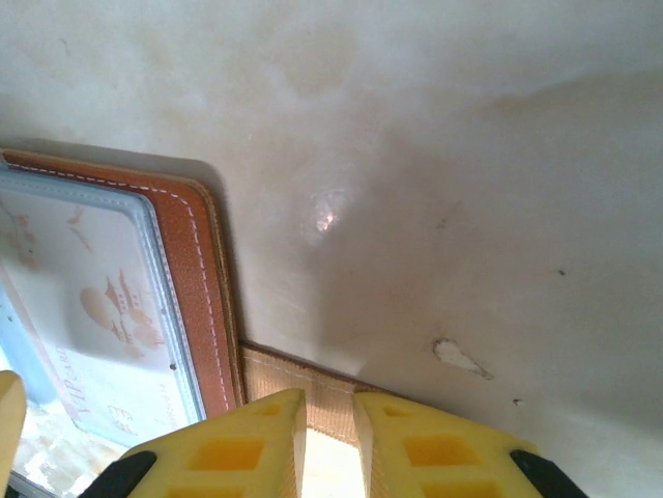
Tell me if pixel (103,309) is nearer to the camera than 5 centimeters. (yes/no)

no

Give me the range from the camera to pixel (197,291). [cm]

Close to 8.8 centimeters.

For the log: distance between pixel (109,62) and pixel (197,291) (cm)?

Estimated: 4.7 centimeters.

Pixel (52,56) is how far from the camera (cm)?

I'd say 7.8 centimeters.

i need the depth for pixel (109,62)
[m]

The camera is 0.074 meters from pixel (109,62).

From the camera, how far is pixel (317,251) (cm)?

Approximately 7.6 centimeters.

